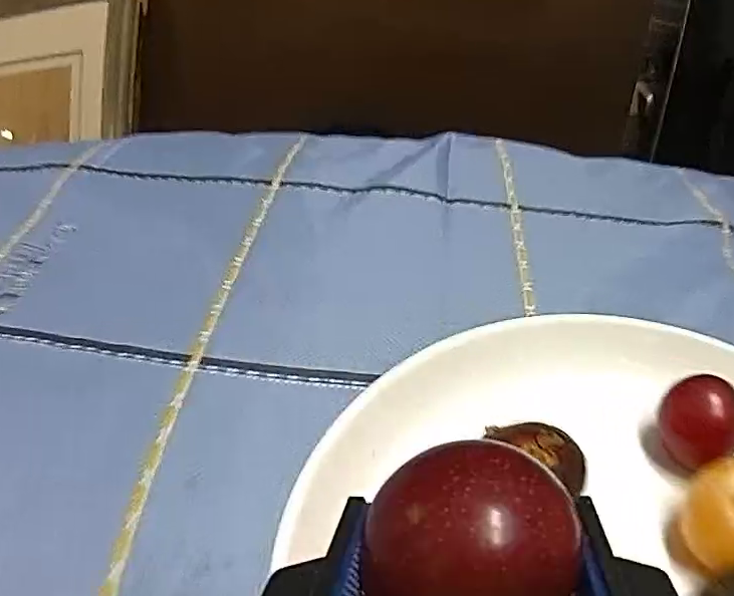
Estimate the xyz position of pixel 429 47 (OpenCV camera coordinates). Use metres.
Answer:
(0.088, -0.403, 0.932)

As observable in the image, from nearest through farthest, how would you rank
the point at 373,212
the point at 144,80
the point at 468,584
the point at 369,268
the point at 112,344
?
the point at 468,584 < the point at 112,344 < the point at 369,268 < the point at 373,212 < the point at 144,80

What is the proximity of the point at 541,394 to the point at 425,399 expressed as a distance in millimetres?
52

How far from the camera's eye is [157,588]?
18.3 centimetres

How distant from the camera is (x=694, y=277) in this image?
1.138ft

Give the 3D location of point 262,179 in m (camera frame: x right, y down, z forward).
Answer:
(-0.071, -0.080, 0.407)

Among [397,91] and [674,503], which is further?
[397,91]

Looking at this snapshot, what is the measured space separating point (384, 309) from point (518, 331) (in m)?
0.08

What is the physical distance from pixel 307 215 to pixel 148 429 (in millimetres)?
177

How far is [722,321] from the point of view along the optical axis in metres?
0.31

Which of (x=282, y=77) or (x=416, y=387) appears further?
(x=282, y=77)

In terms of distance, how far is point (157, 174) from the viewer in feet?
1.34

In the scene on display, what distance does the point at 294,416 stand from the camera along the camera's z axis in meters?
0.25

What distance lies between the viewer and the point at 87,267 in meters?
0.33

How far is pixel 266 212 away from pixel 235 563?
0.23 meters

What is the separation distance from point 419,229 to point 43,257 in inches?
8.94

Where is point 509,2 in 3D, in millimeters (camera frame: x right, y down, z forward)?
(208, -477, 888)

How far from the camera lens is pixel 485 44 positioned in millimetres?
926

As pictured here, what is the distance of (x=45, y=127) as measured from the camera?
928 millimetres

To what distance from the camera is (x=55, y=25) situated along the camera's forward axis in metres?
0.87

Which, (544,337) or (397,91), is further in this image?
(397,91)

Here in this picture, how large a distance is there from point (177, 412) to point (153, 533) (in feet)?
0.19

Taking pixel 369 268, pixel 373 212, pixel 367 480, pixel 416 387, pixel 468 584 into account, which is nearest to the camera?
pixel 468 584
